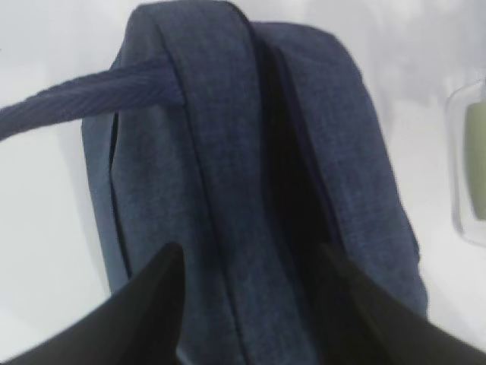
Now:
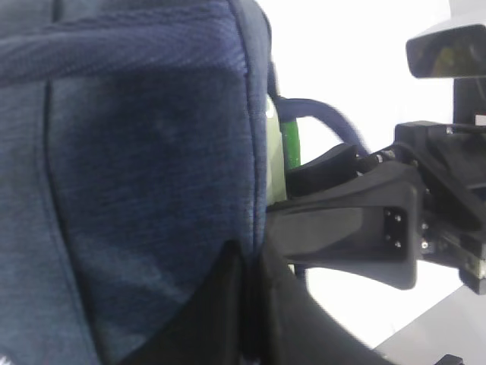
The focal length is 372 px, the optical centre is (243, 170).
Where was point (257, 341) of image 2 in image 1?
on the gripper
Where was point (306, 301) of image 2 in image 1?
on the gripper
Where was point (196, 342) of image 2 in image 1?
on the gripper
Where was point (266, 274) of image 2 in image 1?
on the gripper
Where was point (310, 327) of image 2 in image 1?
on the gripper
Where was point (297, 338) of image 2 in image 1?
on the gripper
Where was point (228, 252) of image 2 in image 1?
on the gripper
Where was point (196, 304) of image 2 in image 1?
on the gripper
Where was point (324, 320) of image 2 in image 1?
on the gripper
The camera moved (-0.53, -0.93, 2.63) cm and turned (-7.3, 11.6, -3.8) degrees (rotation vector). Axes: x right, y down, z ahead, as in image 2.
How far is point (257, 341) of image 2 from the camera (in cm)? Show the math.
Same point in image 1: it moves with the camera, so can't triangulate
Depth ≈ 10.2 cm
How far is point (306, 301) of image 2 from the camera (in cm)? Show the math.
Same point in image 1: it moves with the camera, so can't triangulate
Depth ≈ 8.3 cm
